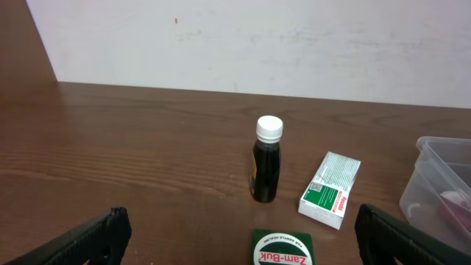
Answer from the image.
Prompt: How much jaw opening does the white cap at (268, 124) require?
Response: Around 0.028 metres across.

